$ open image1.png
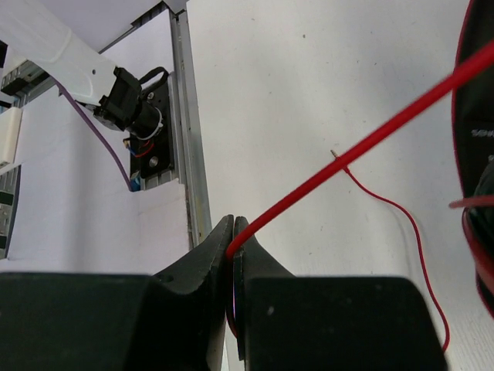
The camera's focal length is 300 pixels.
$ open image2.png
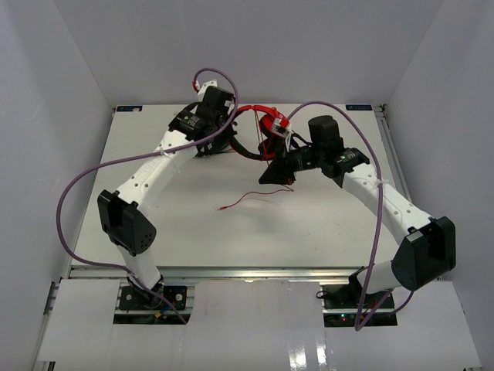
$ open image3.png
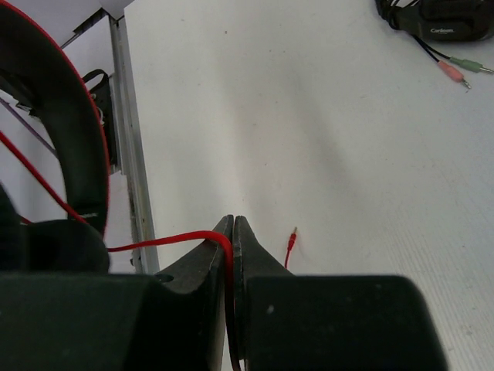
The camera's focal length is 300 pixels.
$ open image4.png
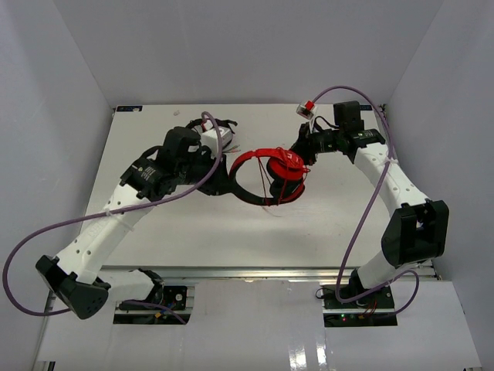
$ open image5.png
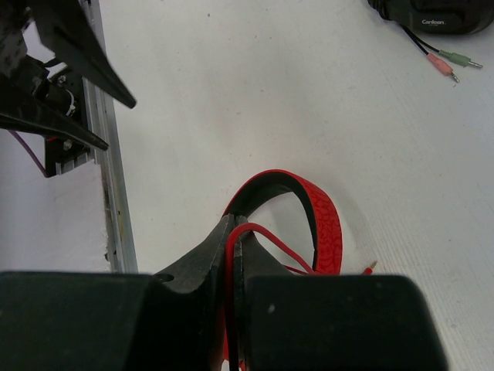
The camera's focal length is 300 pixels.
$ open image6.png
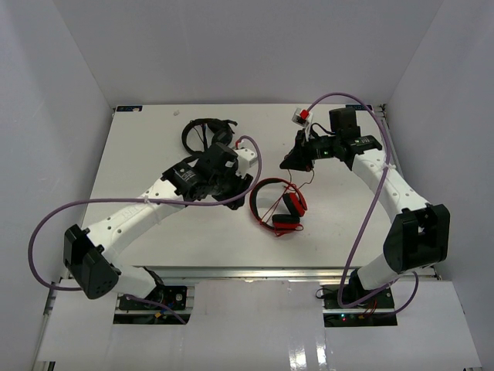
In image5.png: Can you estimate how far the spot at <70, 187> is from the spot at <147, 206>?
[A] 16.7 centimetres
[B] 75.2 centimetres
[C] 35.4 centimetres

A

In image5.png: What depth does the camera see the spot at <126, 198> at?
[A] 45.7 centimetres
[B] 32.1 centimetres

A

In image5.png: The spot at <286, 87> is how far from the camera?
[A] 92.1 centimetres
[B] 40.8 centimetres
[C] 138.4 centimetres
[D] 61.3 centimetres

B

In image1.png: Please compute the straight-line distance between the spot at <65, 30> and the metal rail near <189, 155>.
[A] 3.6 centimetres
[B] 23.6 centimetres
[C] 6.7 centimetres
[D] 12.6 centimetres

B

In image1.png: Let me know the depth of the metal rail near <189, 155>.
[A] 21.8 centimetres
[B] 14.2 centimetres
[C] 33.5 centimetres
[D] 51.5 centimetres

D

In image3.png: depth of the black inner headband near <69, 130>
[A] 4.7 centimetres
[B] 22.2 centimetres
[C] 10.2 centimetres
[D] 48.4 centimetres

B

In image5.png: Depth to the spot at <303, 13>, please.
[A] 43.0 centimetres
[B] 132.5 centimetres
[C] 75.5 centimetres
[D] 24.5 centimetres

A

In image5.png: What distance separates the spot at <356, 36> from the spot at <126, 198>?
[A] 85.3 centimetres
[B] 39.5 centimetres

B

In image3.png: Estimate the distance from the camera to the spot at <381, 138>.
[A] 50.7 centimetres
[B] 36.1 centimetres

B

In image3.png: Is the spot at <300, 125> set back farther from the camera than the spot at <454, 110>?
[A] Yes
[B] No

A

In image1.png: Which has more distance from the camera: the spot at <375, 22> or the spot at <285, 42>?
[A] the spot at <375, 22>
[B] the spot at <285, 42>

B

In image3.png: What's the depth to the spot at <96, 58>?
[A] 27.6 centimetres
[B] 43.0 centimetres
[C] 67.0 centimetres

C

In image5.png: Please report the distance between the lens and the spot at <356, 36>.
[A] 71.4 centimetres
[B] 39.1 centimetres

B

